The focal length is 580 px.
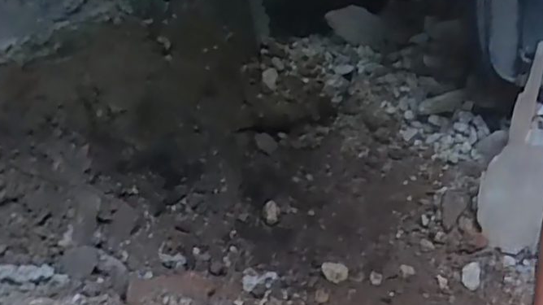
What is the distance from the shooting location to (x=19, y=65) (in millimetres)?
814

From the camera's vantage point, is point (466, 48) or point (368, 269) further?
point (466, 48)

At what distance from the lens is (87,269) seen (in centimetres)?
74.8

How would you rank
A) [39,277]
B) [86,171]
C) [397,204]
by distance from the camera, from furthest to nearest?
[86,171]
[397,204]
[39,277]

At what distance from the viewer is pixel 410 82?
0.891 metres

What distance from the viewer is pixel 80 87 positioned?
34.31 inches

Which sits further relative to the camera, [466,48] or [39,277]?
[466,48]

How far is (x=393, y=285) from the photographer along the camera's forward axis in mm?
724

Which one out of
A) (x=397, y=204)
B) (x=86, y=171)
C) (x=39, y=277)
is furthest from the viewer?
(x=86, y=171)

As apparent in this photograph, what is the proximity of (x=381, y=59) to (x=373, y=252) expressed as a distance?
35.0 cm

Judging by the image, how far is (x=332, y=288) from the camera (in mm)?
747

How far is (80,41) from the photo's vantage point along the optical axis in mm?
844

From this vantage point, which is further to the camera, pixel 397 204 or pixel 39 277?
pixel 397 204

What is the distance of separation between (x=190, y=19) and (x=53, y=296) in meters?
0.447

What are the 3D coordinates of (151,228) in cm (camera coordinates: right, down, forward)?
(-17.2, 11.1, 85.0)

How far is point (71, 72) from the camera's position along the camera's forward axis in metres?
0.856

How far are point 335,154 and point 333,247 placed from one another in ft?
0.546

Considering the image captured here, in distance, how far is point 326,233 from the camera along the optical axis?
832 mm

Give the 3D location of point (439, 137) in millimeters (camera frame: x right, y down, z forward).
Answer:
(246, -23, 835)

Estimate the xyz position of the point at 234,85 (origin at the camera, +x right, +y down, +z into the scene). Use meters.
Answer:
(-0.060, -0.110, 0.983)

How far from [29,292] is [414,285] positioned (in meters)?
0.467

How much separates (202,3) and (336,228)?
1.293 ft

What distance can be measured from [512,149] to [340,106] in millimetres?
294
